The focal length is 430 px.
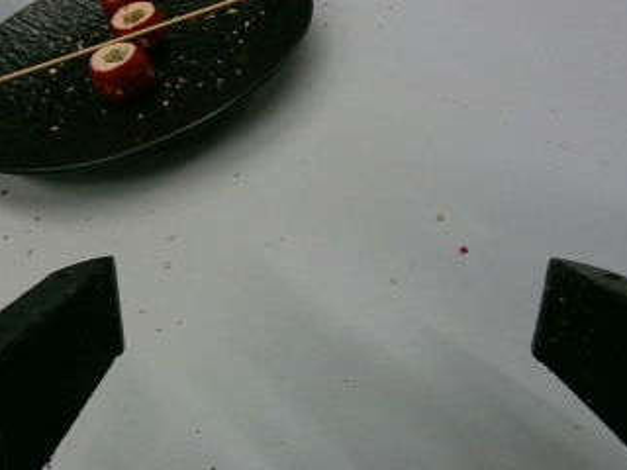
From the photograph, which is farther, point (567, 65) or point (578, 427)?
point (567, 65)

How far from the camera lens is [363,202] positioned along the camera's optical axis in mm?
165

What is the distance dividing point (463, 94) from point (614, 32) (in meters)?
0.08

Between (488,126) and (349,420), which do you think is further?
(488,126)

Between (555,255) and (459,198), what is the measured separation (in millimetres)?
37

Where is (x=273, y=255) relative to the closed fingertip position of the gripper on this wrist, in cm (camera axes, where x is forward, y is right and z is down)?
(4.3, -1.7, -0.1)

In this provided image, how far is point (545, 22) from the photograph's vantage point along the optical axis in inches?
8.60

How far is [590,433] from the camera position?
0.11 m

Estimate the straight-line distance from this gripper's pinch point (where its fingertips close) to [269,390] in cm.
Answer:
4.4

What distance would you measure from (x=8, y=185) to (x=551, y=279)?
230 mm

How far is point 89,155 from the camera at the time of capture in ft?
0.56

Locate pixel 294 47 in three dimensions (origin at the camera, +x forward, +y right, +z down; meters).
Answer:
(0.192, -0.009, -0.085)

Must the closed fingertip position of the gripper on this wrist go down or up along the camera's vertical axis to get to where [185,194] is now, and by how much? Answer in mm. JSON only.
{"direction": "up", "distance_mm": 26}

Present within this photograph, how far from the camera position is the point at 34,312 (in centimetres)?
6.2

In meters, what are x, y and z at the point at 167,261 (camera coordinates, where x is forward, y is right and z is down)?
(0.160, -0.056, 0.010)

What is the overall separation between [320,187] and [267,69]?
6.1 cm

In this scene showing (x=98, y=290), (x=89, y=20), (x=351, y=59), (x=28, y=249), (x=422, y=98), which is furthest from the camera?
(x=89, y=20)

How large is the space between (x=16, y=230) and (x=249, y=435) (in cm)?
14.2

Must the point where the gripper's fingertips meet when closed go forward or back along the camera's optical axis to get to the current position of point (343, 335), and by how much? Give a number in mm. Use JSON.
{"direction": "forward", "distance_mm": 22}

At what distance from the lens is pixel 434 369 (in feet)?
0.41

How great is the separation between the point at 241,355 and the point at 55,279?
0.07 m

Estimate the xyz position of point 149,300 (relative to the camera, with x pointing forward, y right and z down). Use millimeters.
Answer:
(151, -60, 24)

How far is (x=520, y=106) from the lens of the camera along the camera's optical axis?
0.18 metres

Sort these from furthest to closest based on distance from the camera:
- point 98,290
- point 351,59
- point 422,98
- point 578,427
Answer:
point 351,59
point 422,98
point 578,427
point 98,290

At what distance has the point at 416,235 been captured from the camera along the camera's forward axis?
0.502 feet

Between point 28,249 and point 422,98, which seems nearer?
point 28,249

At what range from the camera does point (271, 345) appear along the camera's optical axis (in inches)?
5.33
